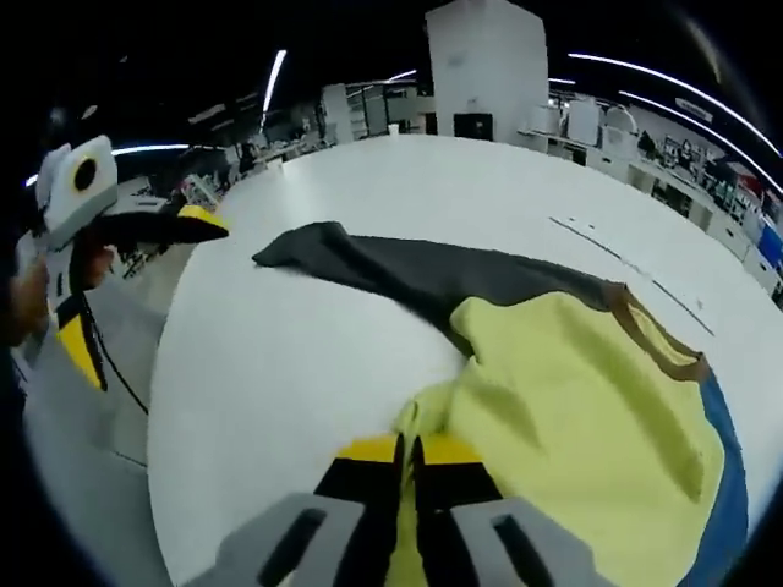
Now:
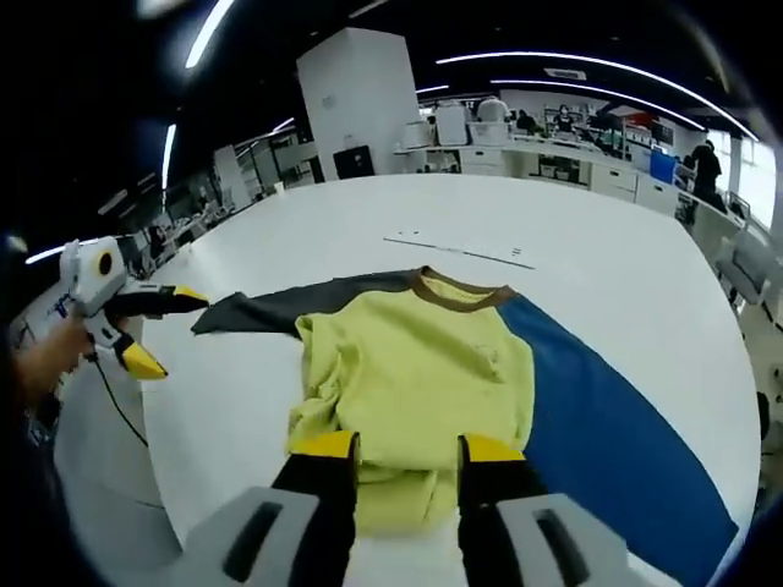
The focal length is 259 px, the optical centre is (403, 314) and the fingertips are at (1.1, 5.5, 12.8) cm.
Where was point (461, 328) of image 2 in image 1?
[674, 401]
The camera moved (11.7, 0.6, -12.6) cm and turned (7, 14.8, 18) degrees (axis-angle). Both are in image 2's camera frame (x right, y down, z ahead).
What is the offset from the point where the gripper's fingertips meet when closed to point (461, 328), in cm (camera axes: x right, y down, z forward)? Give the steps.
In image 1: (674, 401)
Lens distortion: too large to triangulate
Depth by eye ≈ 26.2 cm
Right of the camera = (x - centre x) * depth / focal length = (461 - 403) * 26.2 / 259 = 5.9 cm
Down from the camera = (y - centre y) * depth / focal length = (328 - 314) * 26.2 / 259 = 1.4 cm
From the fingertips = (right, down, depth) - fingertips = (5.9, 1.4, 26.2) - (1.1, 5.5, 12.8) = (4.8, -4.1, 13.4) cm
Between the fingers? no
